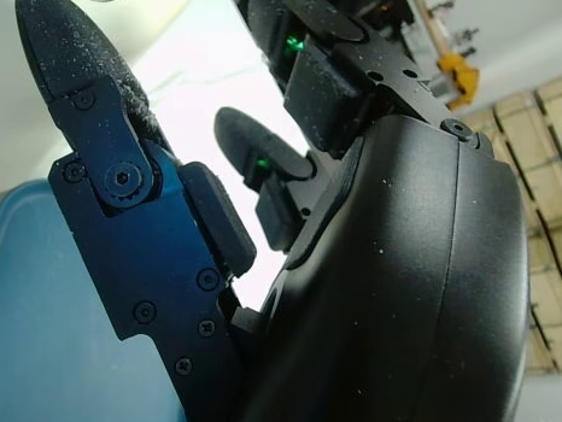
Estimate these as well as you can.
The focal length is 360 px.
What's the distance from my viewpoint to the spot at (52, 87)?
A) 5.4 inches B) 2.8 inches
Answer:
B) 2.8 inches
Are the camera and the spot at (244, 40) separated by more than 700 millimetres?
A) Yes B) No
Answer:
B) No
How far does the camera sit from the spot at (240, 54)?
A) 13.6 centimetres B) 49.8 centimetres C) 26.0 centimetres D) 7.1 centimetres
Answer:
B) 49.8 centimetres
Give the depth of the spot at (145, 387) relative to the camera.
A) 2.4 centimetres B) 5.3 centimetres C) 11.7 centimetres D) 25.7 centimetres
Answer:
D) 25.7 centimetres
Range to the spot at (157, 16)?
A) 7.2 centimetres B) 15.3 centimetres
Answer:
B) 15.3 centimetres
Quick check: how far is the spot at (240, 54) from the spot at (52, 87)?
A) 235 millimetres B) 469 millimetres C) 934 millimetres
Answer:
B) 469 millimetres
